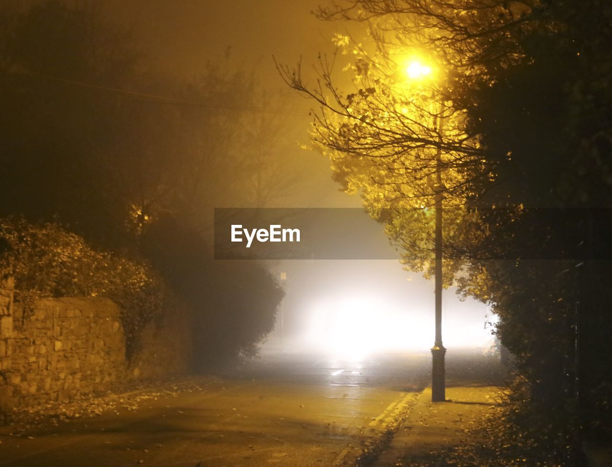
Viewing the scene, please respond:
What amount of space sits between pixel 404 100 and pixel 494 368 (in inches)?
684

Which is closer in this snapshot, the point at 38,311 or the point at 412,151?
the point at 412,151

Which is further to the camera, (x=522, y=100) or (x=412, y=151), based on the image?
(x=412, y=151)

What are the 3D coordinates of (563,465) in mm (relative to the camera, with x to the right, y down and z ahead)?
(2878, 2600, 7680)

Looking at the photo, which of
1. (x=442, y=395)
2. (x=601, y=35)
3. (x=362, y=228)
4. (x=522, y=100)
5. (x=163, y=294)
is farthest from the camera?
(x=362, y=228)

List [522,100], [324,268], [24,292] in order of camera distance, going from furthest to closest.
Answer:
1. [324,268]
2. [24,292]
3. [522,100]

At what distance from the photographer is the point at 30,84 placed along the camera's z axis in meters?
18.8

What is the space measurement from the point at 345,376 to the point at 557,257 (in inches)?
563

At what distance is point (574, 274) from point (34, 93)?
15504 mm

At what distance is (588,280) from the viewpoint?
761 centimetres

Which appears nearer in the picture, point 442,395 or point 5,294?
point 5,294

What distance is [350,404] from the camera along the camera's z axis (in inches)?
607

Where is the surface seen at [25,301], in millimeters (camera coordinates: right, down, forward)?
(-5478, 1331, 13422)

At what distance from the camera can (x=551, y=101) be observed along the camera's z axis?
7406mm

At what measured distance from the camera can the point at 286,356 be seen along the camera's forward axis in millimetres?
33188

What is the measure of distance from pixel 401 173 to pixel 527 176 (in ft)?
12.2

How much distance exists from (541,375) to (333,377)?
1279 centimetres

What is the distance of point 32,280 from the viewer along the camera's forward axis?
47.2ft

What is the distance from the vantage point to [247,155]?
2836 cm

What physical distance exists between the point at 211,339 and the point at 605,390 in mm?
19381

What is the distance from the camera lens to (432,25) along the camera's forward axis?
30.4 feet

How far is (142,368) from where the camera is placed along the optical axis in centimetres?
1945

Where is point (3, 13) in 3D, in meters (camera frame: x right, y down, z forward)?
(-8.39, -6.11, 19.06)
